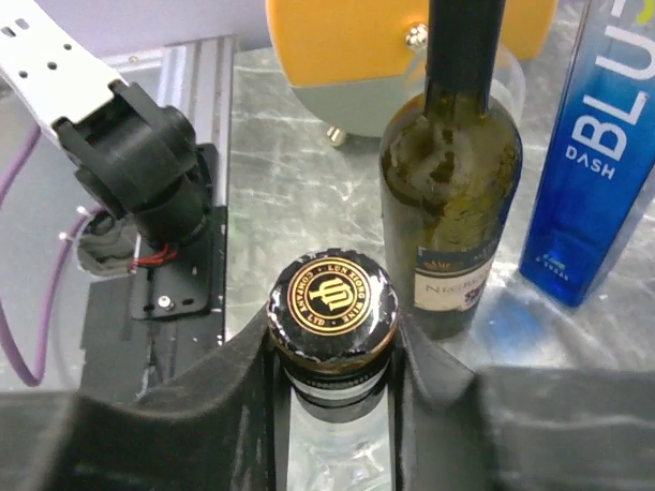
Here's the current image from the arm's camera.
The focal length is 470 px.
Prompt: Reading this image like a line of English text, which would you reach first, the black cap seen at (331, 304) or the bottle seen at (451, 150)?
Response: the black cap

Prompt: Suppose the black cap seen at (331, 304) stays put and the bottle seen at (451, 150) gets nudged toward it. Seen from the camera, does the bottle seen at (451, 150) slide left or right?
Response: left

